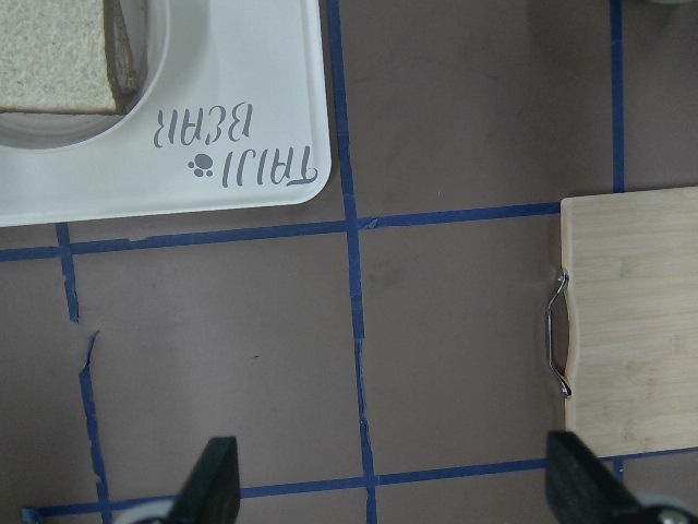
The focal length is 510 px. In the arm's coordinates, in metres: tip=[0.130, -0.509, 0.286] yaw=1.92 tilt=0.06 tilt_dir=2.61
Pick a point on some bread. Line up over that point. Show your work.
Bread: pixel (67, 59)
Where the gripper would land: (351, 303)
Gap right in the image ≈ -0.207 m
Gap up in the image ≈ 0.198 m
Image right, in the arm's axes = (cos(yaw), sin(yaw)) = (cos(1.92), sin(1.92)) = (-0.342, 0.940)
Image up, in the arm's axes = (-sin(yaw), cos(yaw)) = (-0.940, -0.342)
Move = gap right × image right + gap up × image up = -0.207 × (-0.342, 0.940) + 0.198 × (-0.940, -0.342) = (-0.115, -0.262) m
Target = tip + move = (0.130, -0.509) + (-0.115, -0.262) = (0.015, -0.771) m
Distance to move = √((-0.115)² + (-0.262)²) = 0.286 m
Lined up to begin with (within 0.02 m)? 0.286 ≥ 0.02, so no
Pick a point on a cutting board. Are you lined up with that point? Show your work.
Cutting board: pixel (630, 242)
Where the gripper would land: (351, 303)
Gap right in the image ≈ 0.242 m
Gap up in the image ≈ 0.048 m
Image right, in the arm's axes = (cos(yaw), sin(yaw)) = (cos(1.92), sin(1.92)) = (-0.342, 0.940)
Image up, in the arm's axes = (-sin(yaw), cos(yaw)) = (-0.940, -0.342)
Move = gap right × image right + gap up × image up = 0.242 × (-0.342, 0.940) + 0.048 × (-0.940, -0.342) = (-0.128, 0.211) m
Target = tip + move = (0.130, -0.509) + (-0.128, 0.211) = (0.002, -0.298) m
Distance to move = √((-0.128)² + 0.211²) = 0.247 m
Lined up (within 0.02 m)? 0.247 ≥ 0.02, so no
